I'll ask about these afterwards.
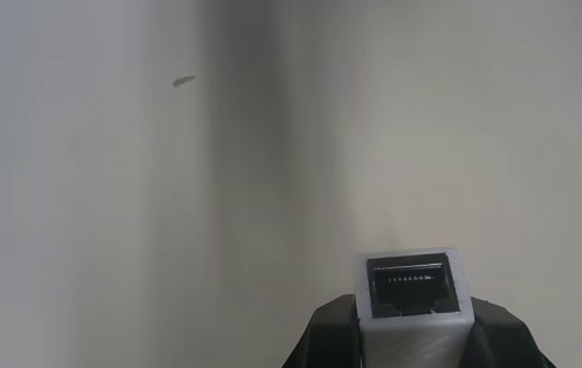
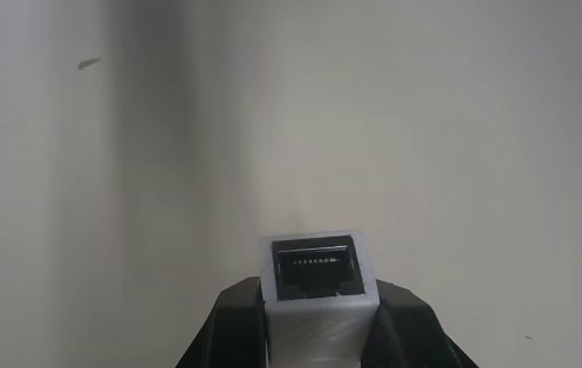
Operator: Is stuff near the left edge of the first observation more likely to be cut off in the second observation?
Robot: yes
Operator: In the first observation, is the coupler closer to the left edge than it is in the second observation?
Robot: no
